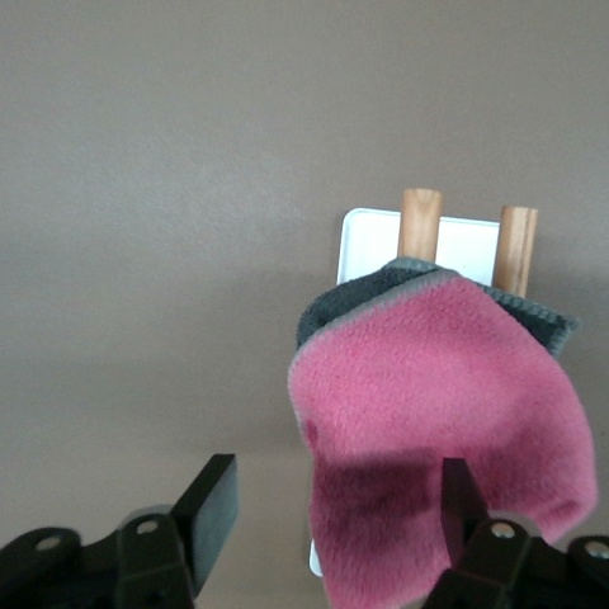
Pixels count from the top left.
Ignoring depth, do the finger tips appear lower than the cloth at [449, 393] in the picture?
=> Yes.
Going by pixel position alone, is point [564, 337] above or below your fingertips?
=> In the photo, point [564, 337] is above the fingertips.
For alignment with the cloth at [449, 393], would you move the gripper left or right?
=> Confirmed: right.
